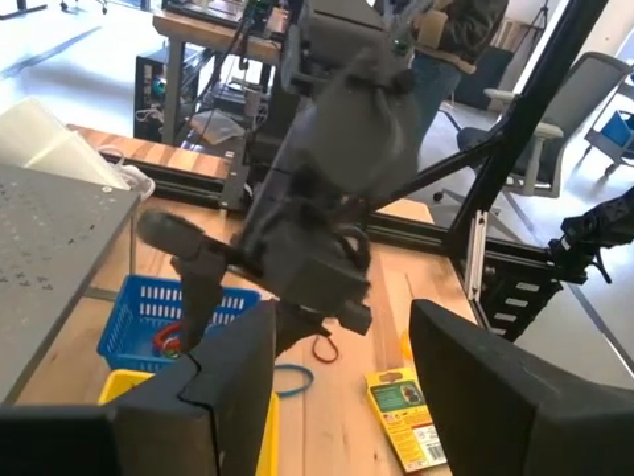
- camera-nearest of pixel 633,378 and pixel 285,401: pixel 285,401
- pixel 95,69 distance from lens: 3.17 m
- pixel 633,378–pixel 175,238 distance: 2.50 m
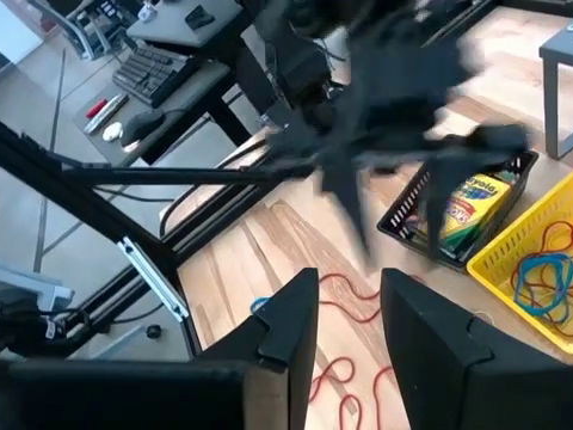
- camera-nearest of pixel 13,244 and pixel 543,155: pixel 543,155
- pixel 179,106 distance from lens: 0.93 m
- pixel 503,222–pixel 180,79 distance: 0.83 m
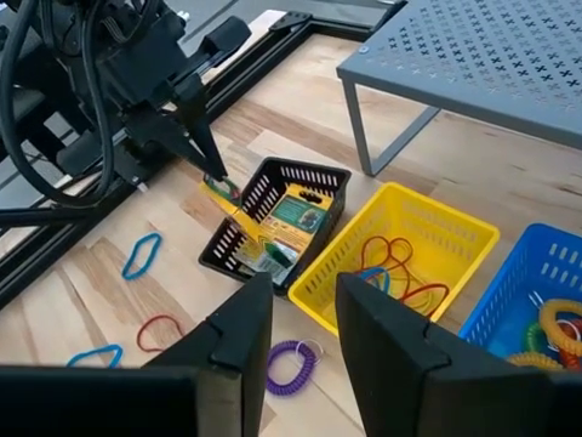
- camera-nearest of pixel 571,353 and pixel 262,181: pixel 571,353
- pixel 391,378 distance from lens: 0.07 m
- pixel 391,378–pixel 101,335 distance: 0.47 m
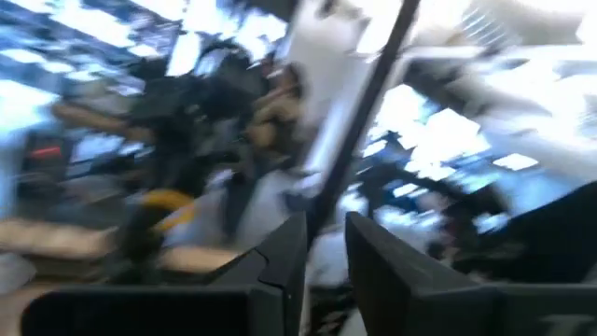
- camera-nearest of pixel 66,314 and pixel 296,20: pixel 66,314
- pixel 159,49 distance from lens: 2.45 m
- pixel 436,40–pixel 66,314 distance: 3.65 m
